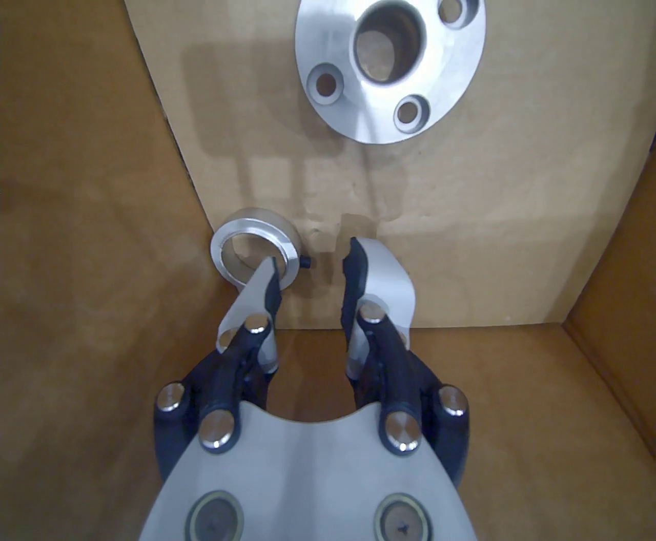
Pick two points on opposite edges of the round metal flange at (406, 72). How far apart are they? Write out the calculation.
Real size ≈ 5.3 cm
Opposite edges: (298, 72), (475, 72)
Apparent size = 475 - 298 = 177 px
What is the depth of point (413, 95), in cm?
7.5
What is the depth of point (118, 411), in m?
0.080
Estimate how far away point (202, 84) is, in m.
0.096
